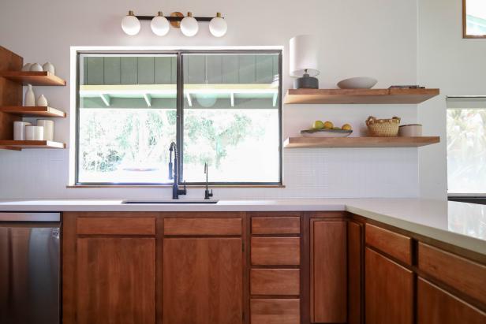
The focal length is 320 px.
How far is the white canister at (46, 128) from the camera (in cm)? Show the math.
Edge pixels: (45, 119), (45, 140)
True span ≈ 17.5 cm
Span in the image = 140 - 119 = 21 px
Depth = focal length * true span / span in the image = 320 * 17.5 / 21 = 266.7 cm
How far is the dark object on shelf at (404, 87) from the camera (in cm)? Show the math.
Edge pixels: (389, 87), (425, 87)
True span ≈ 28.0 cm
Span in the image = 425 - 389 = 36 px
Depth = focal length * true span / span in the image = 320 * 28.0 / 36 = 248.9 cm
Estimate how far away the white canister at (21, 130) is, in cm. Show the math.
Edge pixels: (21, 121), (21, 140)
True span ≈ 15.4 cm
Span in the image = 140 - 121 = 19 px
Depth = focal length * true span / span in the image = 320 * 15.4 / 19 = 259.4 cm
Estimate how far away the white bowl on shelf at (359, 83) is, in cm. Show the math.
Edge pixels: (337, 83), (377, 82)
True span ≈ 31.3 cm
Span in the image = sqrt((377 - 337)^2 + (83 - 82)^2) = 40 px
Depth = focal length * true span / span in the image = 320 * 31.3 / 40 = 250.4 cm
